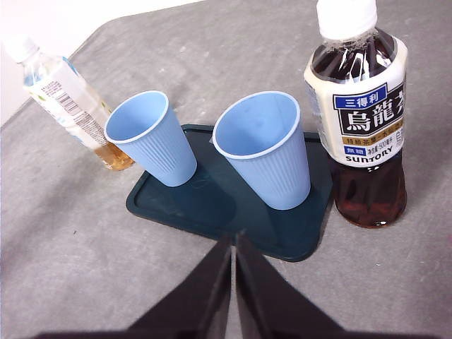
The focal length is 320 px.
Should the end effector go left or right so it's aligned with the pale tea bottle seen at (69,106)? left
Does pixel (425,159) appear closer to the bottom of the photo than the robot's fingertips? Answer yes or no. No
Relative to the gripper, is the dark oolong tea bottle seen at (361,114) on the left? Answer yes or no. No
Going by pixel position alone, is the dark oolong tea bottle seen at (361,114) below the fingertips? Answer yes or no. No
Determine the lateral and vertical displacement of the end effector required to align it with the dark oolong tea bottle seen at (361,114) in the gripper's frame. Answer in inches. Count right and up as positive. 3.0, 1.3
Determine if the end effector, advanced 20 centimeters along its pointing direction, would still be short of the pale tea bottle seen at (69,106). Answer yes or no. Yes
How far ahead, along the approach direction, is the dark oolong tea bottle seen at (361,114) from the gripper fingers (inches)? 3.4
